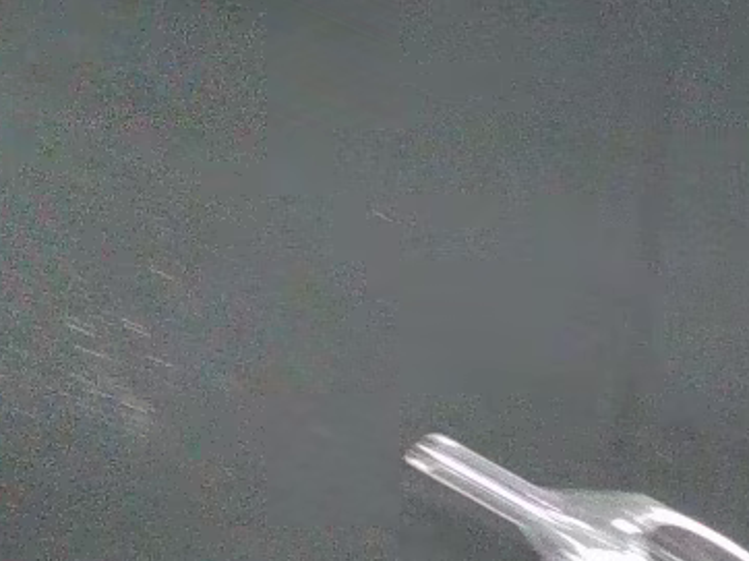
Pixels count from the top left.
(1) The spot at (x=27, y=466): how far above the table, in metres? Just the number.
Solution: 0.00
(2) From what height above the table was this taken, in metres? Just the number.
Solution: 0.30
